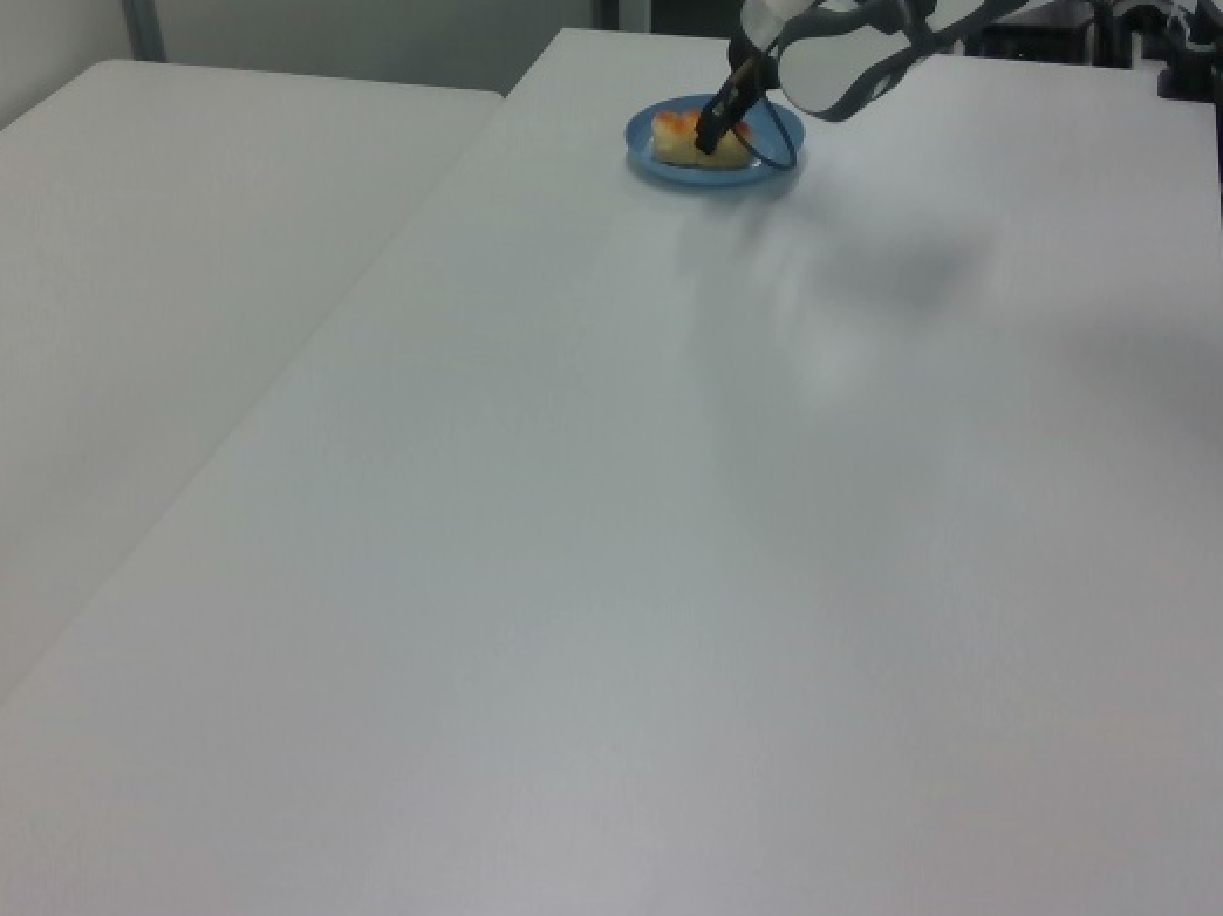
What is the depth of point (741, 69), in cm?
143.2
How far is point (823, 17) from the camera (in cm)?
123.2
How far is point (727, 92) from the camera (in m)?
1.46
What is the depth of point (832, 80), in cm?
123.0
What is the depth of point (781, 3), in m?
1.34
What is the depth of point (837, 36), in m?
1.21
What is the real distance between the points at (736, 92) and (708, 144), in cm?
8.7
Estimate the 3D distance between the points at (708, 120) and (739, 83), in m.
0.05
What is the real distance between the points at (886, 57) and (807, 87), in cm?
7.9
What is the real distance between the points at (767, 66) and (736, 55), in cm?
3.6
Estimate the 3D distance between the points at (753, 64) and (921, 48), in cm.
27.0
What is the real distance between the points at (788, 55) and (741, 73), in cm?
18.6
